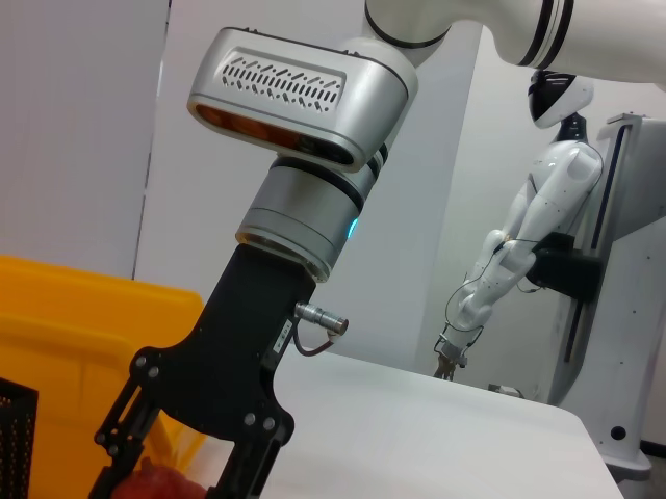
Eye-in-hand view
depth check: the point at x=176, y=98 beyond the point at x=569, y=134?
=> no
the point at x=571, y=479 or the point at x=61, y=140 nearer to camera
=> the point at x=571, y=479
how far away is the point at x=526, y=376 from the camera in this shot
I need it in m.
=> 2.57 m
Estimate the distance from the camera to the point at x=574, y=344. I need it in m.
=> 1.99 m
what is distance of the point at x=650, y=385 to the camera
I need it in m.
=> 1.93 m
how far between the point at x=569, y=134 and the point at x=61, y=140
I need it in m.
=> 1.64 m
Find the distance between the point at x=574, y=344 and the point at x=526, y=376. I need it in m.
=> 0.62 m
